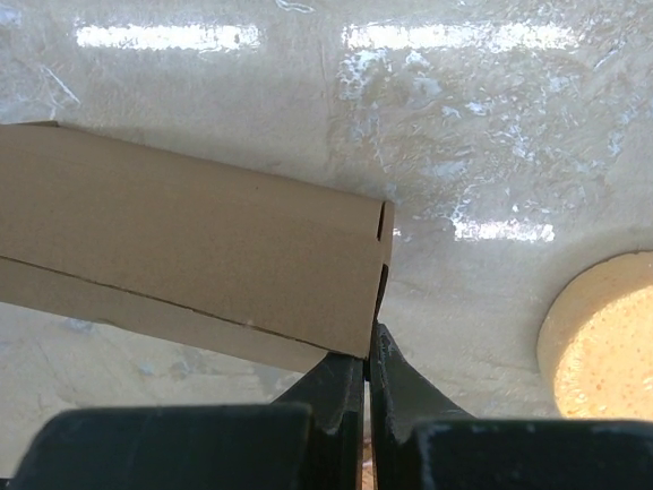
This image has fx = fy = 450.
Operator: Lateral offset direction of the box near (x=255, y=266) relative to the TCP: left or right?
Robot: left
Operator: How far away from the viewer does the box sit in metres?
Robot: 0.141 m
